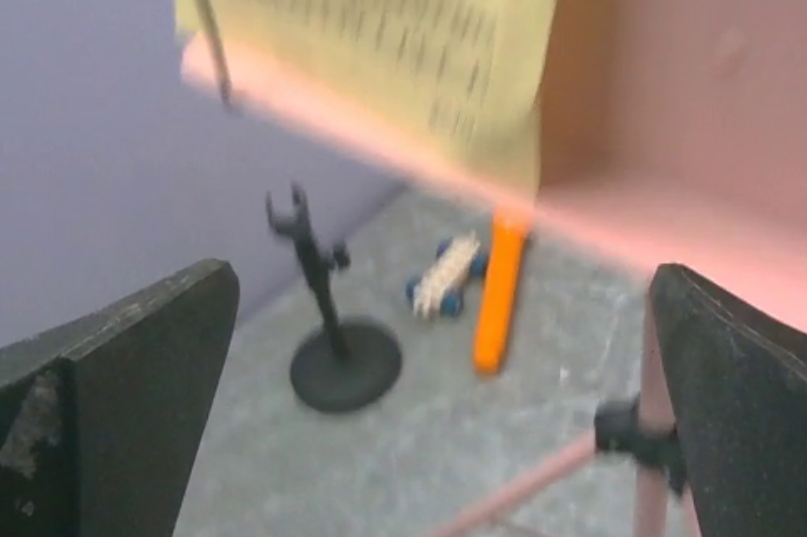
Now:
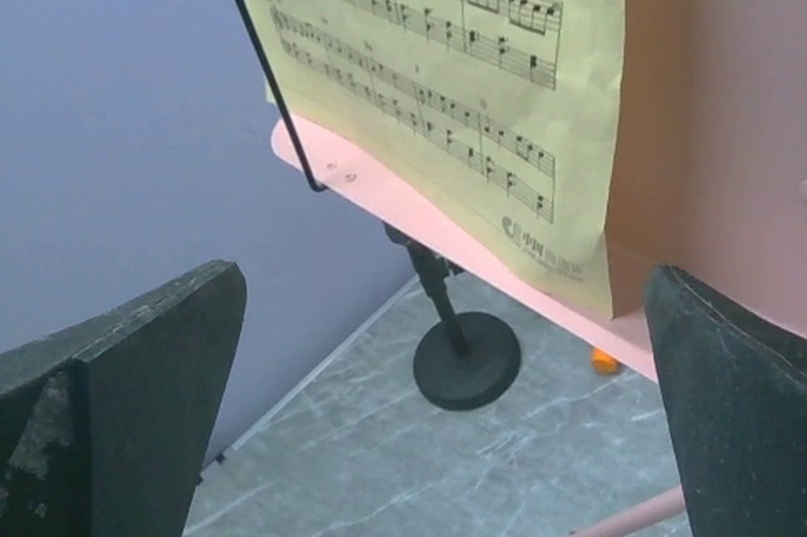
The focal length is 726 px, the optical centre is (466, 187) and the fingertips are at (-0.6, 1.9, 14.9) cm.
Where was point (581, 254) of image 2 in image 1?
[512, 126]
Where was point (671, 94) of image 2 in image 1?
out of view
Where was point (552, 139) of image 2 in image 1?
[493, 2]
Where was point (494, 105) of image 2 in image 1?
out of view
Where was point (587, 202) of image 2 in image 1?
[522, 69]
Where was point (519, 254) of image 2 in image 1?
[447, 138]
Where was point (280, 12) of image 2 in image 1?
out of view
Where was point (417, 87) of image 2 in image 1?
out of view
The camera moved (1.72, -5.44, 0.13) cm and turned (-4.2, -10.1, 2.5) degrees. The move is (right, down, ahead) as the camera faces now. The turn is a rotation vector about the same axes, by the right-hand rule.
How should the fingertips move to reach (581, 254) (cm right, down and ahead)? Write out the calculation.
In image 1: (512, 126)
Lens distortion: small
With the camera's turn undone = (512, 126) rotated by (4.2, 10.1, -2.5) degrees = (640, 65)
Parallax in y = 65 - 254 = -189 px
Pixels from centre = 65 - 187 = -122 px
Depth = (focal length × move down - pixels from centre × move ahead) / parallax = (726 × (-5.44) - (-122) × 0.13) / (-189) = (-3949.44 - (-15.86)) / (-189) = -3933.58 / (-189) = 20.8 cm
Right of the camera = (x - centre x) × depth / focal length = (581 - 466) × 20.8 / 726 = 3.3 cm
Down from the camera = (y - centre y) × depth / focal length = (254 - 187) × 20.8 / 726 = 1.9 cm
Offset = (right, down, depth) - fingertips = (3.3, 1.9, 20.8) - (-0.6, 1.9, 14.9) = (3.9, 0.0, 5.9) cm
Would closing now pinch that exact spot? no
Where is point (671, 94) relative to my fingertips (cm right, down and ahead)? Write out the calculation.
In image 1: out of view, so can't triangulate
Depth by eye ≈ 18.6 cm
Right of the camera = (x - centre x) × depth / focal length = (671 - 466) × 18.6 / 726 = 5.3 cm
Down from the camera = (y - centre y) × depth / focal length = (94 - 187) × 18.6 / 726 = -2.4 cm
Offset = (right, down, depth) - fingertips = (5.3, -2.4, 18.6) - (-0.6, 1.9, 14.9) = (5.9, -4.3, 3.7) cm
Would closing now pinch that exact spot? no
